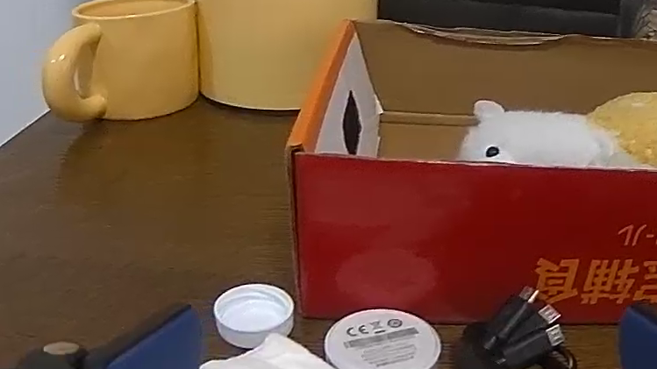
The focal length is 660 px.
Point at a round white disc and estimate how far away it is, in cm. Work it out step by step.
Location: (386, 347)
Endpoints: (324, 339), (440, 353)
Span in the image = sqrt((440 - 324)**2 + (353 - 339)**2) = 117 px
True span ~ 4.1 cm
Depth = focal length * true span / span in the image = 660 * 4.1 / 117 = 23.1 cm
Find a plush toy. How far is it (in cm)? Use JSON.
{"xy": [583, 132], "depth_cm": 29.9}
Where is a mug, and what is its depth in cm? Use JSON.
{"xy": [127, 58], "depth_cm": 42.0}
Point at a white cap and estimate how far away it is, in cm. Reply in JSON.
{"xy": [254, 314], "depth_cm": 23.2}
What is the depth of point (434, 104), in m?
0.446
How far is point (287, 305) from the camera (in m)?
0.239
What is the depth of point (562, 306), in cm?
24.3
